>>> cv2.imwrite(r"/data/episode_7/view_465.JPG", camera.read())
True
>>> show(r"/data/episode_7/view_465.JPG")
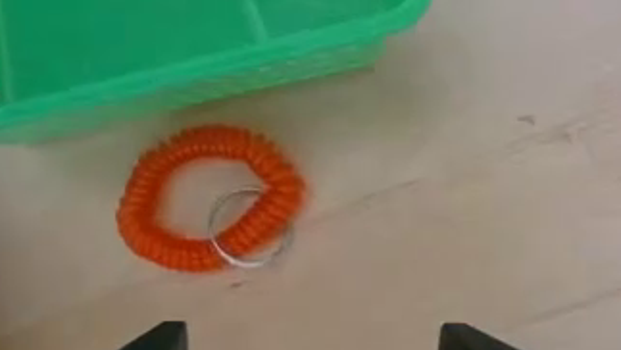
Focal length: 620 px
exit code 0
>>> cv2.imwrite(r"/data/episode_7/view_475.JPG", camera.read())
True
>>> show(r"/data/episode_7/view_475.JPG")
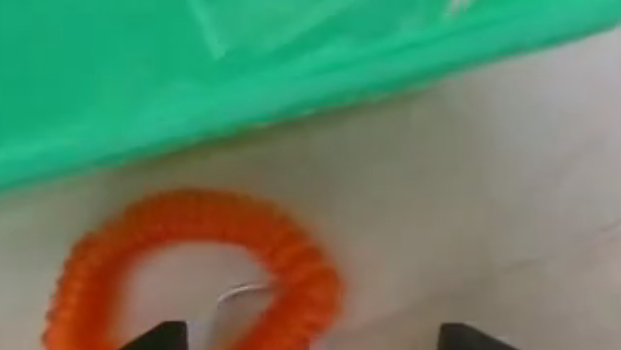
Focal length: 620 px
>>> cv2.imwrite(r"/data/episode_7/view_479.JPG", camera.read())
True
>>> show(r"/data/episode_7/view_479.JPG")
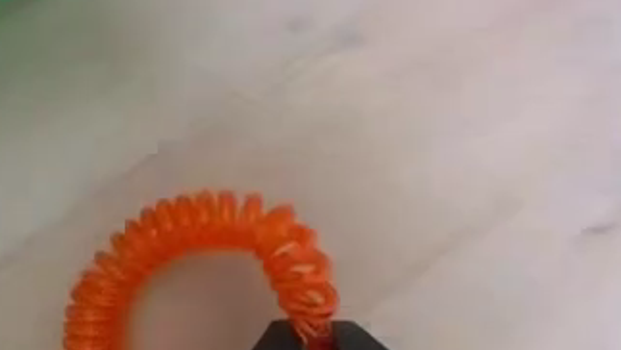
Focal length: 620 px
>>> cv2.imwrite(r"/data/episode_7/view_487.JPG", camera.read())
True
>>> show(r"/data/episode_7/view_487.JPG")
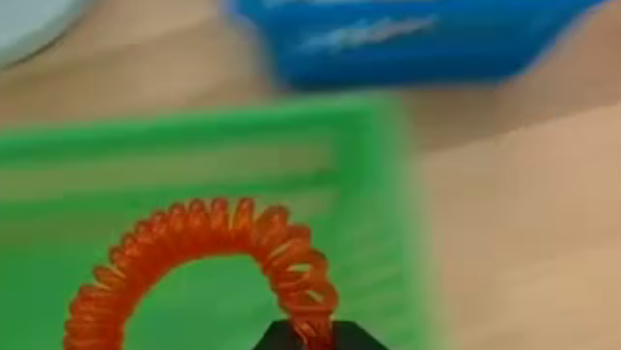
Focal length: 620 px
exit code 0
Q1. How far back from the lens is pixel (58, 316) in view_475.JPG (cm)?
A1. 11.7

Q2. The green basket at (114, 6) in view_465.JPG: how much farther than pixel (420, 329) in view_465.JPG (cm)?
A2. 3.1

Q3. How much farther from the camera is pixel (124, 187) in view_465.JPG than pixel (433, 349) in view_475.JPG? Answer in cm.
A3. 8.6

